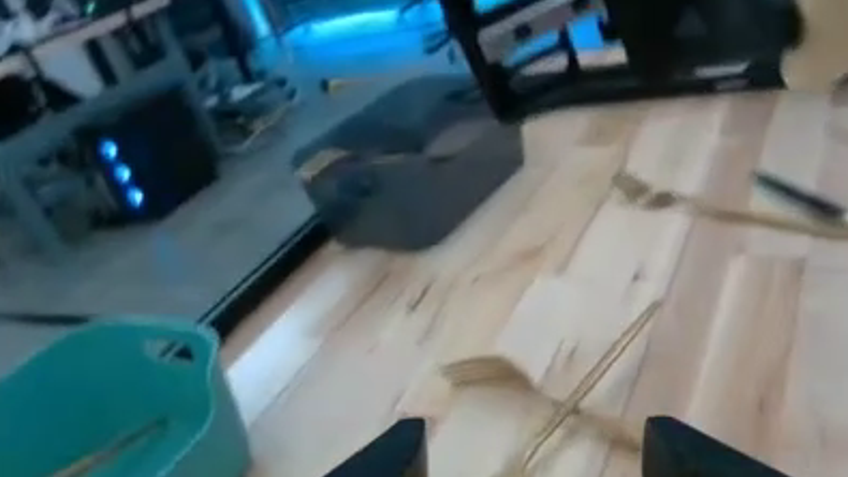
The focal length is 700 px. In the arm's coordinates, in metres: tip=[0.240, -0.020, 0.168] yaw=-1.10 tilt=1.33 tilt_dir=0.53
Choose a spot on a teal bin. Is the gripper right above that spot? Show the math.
Teal bin: at (16, 471)
Going straight down, the gripper lands: below the image
Gap right in the image: about -0.325 m
Gap up in the image: about 0.207 m
Image right, in the arm's axes = (cos(yaw), sin(yaw)) = (cos(-1.10), sin(-1.10)) = (0.454, -0.891)
Image up, in the arm's axes = (-sin(yaw), cos(yaw)) = (0.891, 0.454)
Move = gap right * image right + gap up * image up = -0.325 * (0.454, -0.891) + 0.207 * (0.891, 0.454) = (0.037, 0.384) m
Target = tip + move = (0.240, -0.020) + (0.037, 0.384) = (0.277, 0.364) m
Distance to move = sqrt(0.037^2 + 0.384^2) = 0.386 m
Lined up (within 0.02 m)? 0.386 >= 0.02, so no
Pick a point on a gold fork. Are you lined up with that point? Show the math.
Gold fork: at (544, 441)
Going straight down, the gripper lands: below the image
Gap right in the image: about -0.014 m
Gap up in the image: about 0.188 m
Image right, in the arm's axes = (cos(yaw), sin(yaw)) = (cos(-1.10), sin(-1.10)) = (0.454, -0.891)
Image up, in the arm's axes = (-sin(yaw), cos(yaw)) = (0.891, 0.454)
Move = gap right * image right + gap up * image up = -0.014 * (0.454, -0.891) + 0.188 * (0.891, 0.454) = (0.161, 0.098) m
Target = tip + move = (0.240, -0.020) + (0.161, 0.098) = (0.401, 0.078) m
Distance to move = sqrt(0.161^2 + 0.098^2) = 0.188 m
Lined up (within 0.02 m)? 0.188 >= 0.02, so no
